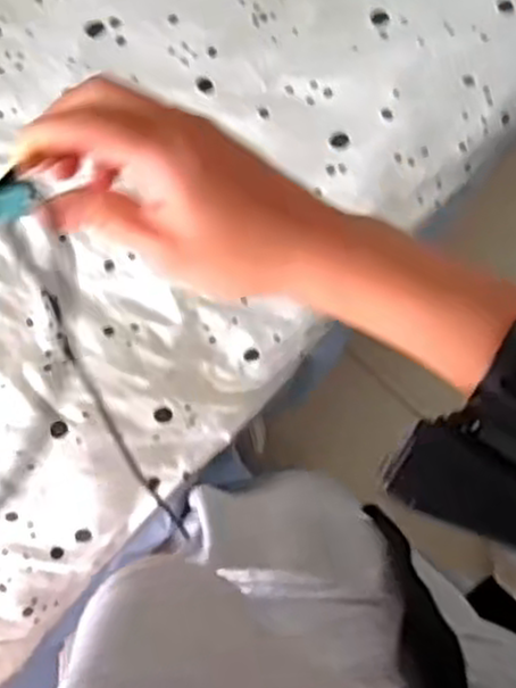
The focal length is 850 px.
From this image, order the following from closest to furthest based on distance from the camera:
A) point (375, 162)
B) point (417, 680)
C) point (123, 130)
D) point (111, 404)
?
1. point (123, 130)
2. point (417, 680)
3. point (111, 404)
4. point (375, 162)

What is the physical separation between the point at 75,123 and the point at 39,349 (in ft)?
1.707

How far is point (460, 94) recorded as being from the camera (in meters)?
0.866

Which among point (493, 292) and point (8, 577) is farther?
point (8, 577)

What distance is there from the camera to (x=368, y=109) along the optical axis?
85.6cm

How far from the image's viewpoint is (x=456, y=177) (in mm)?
889

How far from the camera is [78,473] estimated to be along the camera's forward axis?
788 millimetres

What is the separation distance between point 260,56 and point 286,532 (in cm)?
51.8

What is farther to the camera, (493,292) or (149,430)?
(149,430)

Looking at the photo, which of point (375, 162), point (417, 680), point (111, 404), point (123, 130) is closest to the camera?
point (123, 130)

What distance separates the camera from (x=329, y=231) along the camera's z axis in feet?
1.042

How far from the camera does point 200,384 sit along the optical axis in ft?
2.697

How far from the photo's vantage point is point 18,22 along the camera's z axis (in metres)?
0.863

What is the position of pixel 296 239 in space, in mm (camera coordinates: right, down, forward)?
(14, -39, 317)

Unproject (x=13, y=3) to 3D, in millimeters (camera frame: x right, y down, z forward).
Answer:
(-266, -368, 867)

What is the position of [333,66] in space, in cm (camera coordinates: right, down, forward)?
(7.9, -28.8, 86.6)

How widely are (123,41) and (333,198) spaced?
10.92 inches

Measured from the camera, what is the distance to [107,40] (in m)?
0.859

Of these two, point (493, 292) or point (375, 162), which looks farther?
point (375, 162)

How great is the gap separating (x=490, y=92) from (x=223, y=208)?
0.646 meters

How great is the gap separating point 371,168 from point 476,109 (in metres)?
0.128

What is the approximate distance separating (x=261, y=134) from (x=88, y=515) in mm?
406

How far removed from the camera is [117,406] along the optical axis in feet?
2.556
